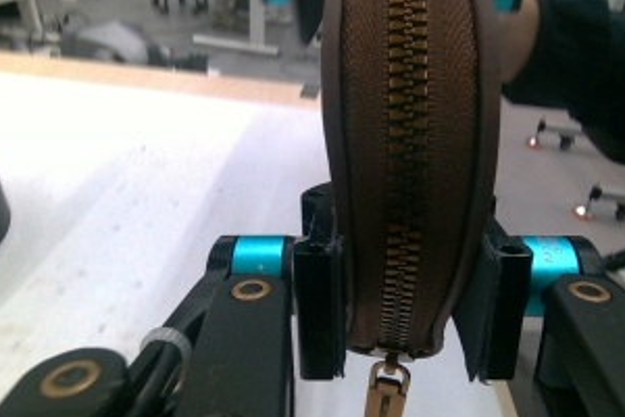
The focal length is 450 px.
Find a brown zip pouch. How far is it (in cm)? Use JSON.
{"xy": [411, 36], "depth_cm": 7.0}
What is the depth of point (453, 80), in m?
0.07
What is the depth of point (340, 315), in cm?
8.5
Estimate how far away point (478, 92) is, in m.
0.07
